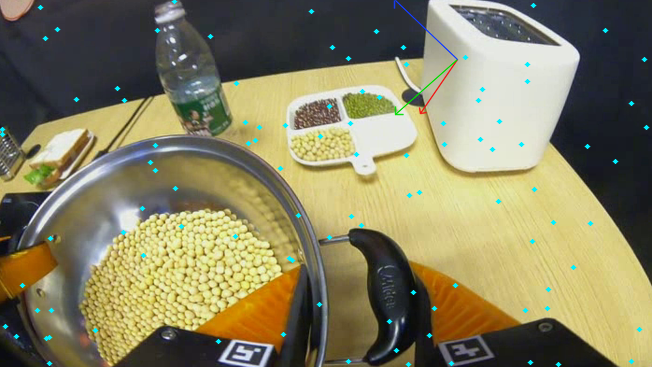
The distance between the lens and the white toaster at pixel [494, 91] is 204 millimeters.
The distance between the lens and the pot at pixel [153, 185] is 233 millimeters.
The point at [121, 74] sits 530 millimeters from the camera.
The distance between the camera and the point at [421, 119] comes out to 363 millimeters.
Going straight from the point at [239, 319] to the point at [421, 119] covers 342 millimeters.
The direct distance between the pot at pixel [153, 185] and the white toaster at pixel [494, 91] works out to 302 millimeters.
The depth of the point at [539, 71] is 177 millimeters.
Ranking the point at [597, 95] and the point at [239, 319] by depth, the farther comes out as the point at [597, 95].
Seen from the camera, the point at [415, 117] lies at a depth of 369 millimeters.
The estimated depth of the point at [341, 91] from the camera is 418 millimeters.
